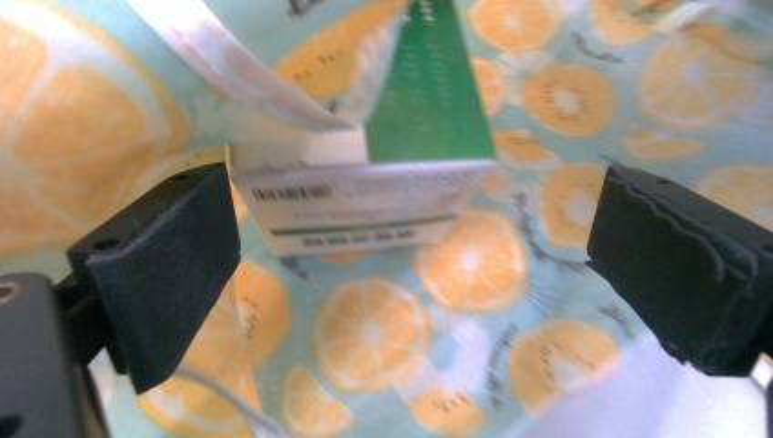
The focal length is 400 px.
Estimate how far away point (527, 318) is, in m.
0.167
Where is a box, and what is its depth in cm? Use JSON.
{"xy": [369, 188], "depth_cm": 12.3}
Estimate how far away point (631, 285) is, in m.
0.082
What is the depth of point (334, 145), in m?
0.112
